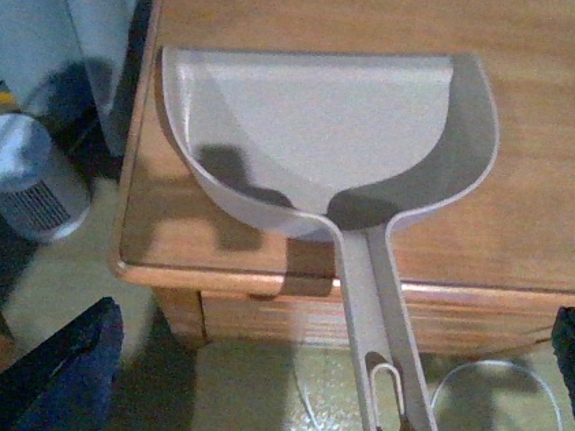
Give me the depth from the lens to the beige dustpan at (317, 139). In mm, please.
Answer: Around 393 mm.
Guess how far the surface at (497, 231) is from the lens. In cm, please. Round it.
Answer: Around 39 cm.
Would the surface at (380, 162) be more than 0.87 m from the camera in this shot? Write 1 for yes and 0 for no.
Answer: 0
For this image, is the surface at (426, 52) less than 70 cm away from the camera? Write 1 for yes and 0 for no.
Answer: 1
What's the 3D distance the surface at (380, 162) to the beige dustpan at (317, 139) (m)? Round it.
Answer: Around 0.05 m.
